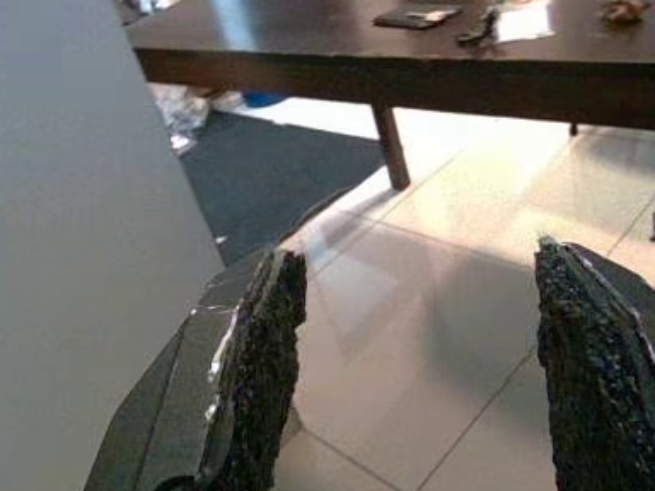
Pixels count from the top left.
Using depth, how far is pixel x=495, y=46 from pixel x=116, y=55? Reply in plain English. ~47.3cm
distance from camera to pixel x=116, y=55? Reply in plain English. Its depth is about 86.6cm.
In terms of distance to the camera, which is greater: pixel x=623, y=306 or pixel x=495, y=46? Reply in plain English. Pixel x=495, y=46 is the farther one.
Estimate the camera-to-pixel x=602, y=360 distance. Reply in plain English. 8.4cm.
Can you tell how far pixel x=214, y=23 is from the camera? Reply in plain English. Approximately 104.7cm.
